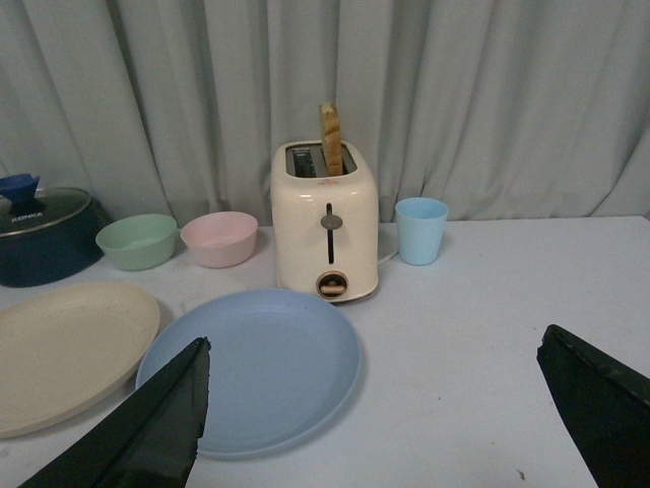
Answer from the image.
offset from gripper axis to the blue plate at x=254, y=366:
left by 3.4 inches, then down by 10.3 inches
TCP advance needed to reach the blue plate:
9.4 inches
